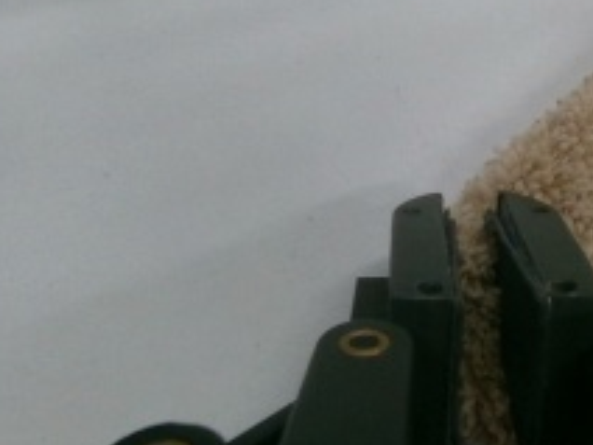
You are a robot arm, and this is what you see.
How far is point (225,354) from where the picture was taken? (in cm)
10.8
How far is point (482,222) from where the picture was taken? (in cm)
9.3
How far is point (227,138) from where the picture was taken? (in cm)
12.5
